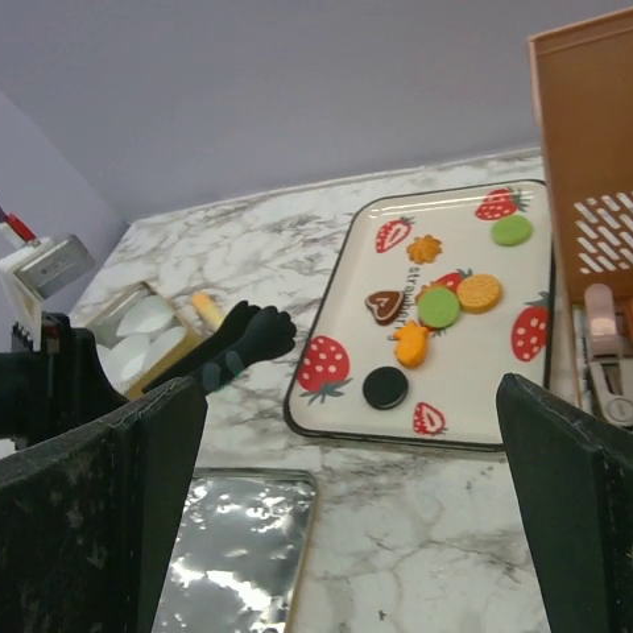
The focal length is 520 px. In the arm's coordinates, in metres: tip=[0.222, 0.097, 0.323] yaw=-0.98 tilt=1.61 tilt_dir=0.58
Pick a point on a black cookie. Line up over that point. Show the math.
Black cookie: at (385, 383)
Where the gripper would land: (514, 623)
Error right in the image ≈ -0.083 m
Error up in the image ≈ 0.219 m
Image right, in the arm's axes = (cos(yaw), sin(yaw)) = (cos(-0.98), sin(-0.98)) = (0.557, -0.830)
Image up, in the arm's axes = (-sin(yaw), cos(yaw)) = (0.830, 0.557)
Move = error right × image right + error up × image up = -0.083 × (0.557, -0.830) + 0.219 × (0.830, 0.557) = (0.136, 0.191) m
New position = tip + move = (0.222, 0.097) + (0.136, 0.191) = (0.358, 0.288) m
Distance to move = √(0.136² + 0.191²) = 0.234 m
Lined up already (within 0.02 m)? 0.234 ≥ 0.02, so no
